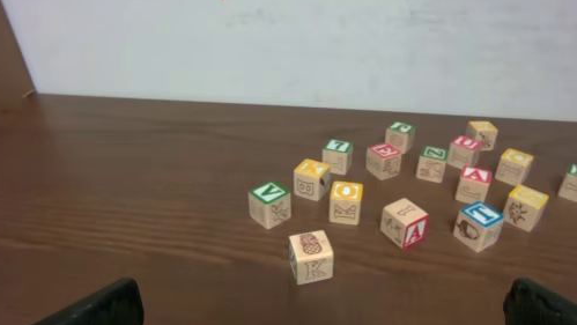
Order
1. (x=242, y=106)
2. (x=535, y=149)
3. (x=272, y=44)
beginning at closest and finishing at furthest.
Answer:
1. (x=535, y=149)
2. (x=272, y=44)
3. (x=242, y=106)

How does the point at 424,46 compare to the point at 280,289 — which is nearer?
the point at 280,289

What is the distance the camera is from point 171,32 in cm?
60.2

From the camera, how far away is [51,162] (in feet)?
1.59

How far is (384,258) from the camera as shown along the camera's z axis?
1.070 feet

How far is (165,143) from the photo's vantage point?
20.52 inches

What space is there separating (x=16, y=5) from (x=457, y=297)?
0.74 m

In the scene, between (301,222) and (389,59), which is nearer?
(301,222)

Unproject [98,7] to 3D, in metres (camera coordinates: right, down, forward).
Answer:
(-0.288, -0.237, 0.600)

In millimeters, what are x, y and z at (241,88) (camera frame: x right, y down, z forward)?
(-77, -122, 630)

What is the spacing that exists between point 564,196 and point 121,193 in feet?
1.61

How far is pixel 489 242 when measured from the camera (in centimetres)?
32.9

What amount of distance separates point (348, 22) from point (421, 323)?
430 millimetres

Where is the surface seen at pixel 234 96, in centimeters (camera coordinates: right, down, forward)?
(-8.9, -11.0, 64.0)

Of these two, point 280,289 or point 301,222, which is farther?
point 301,222

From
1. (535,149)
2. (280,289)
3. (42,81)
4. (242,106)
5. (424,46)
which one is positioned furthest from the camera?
(42,81)

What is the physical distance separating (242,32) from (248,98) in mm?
107

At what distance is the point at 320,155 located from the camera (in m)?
0.48

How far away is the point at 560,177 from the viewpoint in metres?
0.43

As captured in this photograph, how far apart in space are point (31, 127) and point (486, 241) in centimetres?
61.3

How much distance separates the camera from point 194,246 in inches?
13.70

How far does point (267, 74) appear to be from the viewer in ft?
2.00
